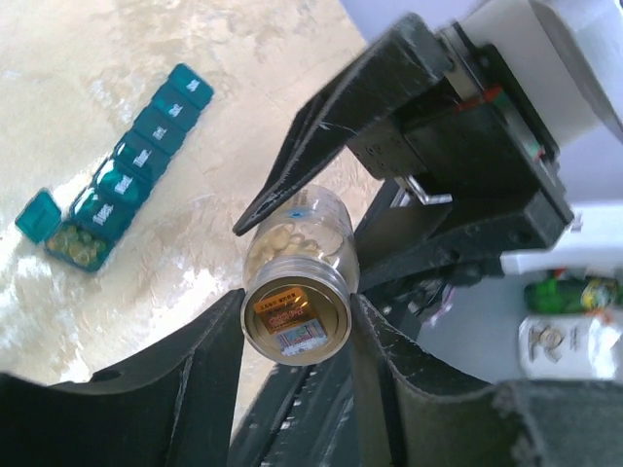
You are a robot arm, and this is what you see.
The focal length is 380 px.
Prompt: From this vantage point, how far off is pixel 220,377 in inches?
Response: Approximately 3.7 inches

Prompt: Camera distance of pixel 458,341 in inches?
Response: Approximately 22.4 inches

Prompt: As seen in the photo, which lies farther from the camera: pixel 387,413 or pixel 85,232?
Response: Pixel 85,232

Prompt: I need to know which of pixel 100,238 and pixel 404,348 is farther from the camera.
Response: Pixel 100,238

Prompt: Could you work out the distance between pixel 458,341 and pixel 316,129 in inches?
Response: Approximately 20.0 inches

Prompt: Depth of pixel 316,129 from the viewer in inches?
Response: Approximately 6.0 inches

